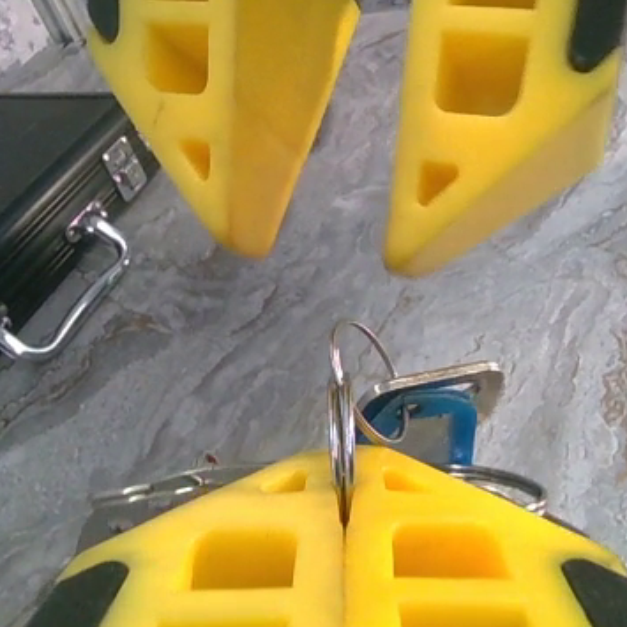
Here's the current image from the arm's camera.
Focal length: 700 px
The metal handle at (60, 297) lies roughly 391 millimetres from the fingertips.
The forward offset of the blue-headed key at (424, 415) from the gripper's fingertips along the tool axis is 18 millimetres.
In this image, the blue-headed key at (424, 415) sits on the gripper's right.
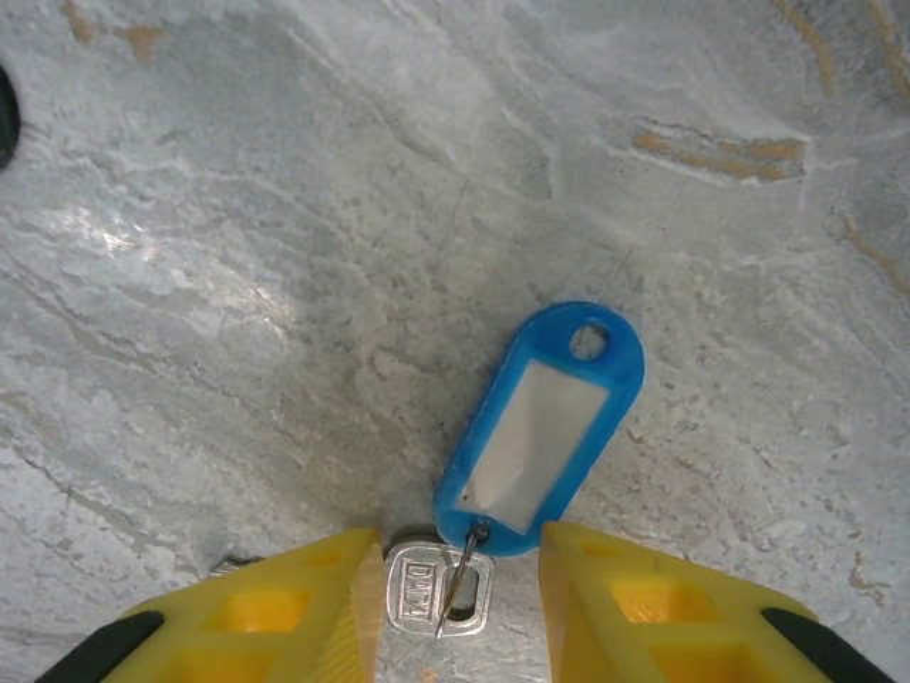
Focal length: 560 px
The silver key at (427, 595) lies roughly 20 millimetres from the fingertips.
